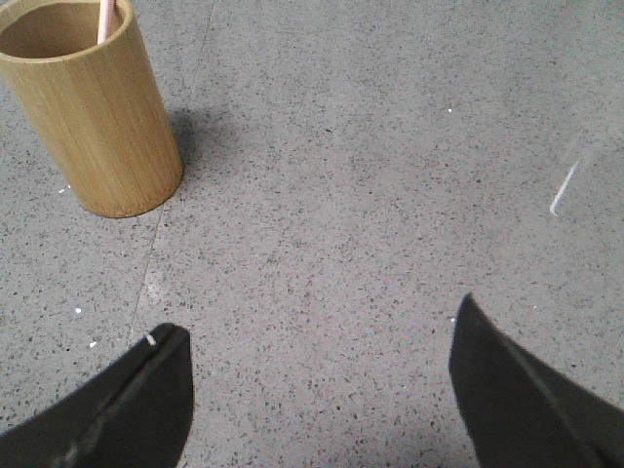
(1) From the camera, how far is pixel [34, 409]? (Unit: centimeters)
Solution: 27.2 centimeters.
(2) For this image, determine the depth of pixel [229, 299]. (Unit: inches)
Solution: 12.2 inches.
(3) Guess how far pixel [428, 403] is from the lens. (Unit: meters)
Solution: 0.269 meters.
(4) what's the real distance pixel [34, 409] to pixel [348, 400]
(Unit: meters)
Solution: 0.176 meters.
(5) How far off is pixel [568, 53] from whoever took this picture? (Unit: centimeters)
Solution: 46.2 centimeters.
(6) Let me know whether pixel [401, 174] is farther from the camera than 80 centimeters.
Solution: No.
